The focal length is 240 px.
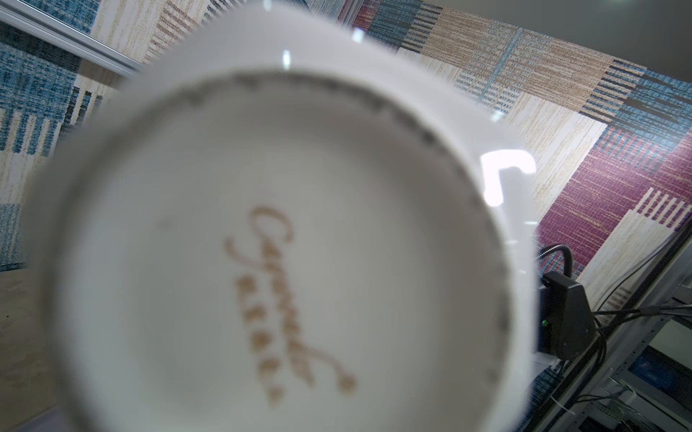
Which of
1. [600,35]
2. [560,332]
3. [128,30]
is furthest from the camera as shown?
[600,35]

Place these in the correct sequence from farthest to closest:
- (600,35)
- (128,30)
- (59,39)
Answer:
(600,35)
(128,30)
(59,39)

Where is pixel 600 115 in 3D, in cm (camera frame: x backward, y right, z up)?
(-59.5, 66.1, 21.4)

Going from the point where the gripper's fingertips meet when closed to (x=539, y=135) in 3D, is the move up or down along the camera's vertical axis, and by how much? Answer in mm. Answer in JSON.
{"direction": "up", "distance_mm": 229}

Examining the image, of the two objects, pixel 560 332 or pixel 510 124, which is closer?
pixel 560 332

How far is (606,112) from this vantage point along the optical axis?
591 mm

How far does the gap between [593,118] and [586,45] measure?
0.170m

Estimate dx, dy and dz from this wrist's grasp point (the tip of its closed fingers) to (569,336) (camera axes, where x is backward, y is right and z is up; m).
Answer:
(-0.219, 0.307, -0.104)

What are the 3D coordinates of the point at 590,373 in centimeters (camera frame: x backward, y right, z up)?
(-59.0, 62.9, -37.5)

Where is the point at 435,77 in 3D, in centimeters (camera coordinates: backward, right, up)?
(-72.6, 31.1, 36.7)

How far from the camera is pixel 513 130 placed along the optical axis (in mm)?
653

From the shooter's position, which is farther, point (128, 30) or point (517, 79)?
point (517, 79)

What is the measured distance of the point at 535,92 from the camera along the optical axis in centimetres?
63.7

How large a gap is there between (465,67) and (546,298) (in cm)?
63.2

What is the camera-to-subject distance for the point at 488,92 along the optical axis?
0.675m

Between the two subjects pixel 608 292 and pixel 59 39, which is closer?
pixel 59 39

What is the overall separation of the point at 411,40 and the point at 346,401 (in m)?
0.901

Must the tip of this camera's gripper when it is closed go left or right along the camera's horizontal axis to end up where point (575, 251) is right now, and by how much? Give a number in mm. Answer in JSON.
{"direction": "right", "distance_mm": 618}

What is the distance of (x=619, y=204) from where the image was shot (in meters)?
0.588

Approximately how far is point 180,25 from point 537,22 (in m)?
0.858

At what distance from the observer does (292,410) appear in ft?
0.245

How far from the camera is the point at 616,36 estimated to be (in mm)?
581

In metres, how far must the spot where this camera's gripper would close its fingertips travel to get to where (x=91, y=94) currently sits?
0.570

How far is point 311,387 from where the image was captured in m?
0.075

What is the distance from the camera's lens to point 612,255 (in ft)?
1.943

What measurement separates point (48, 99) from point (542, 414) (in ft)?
4.011

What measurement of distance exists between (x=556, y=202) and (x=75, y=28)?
3.363 ft
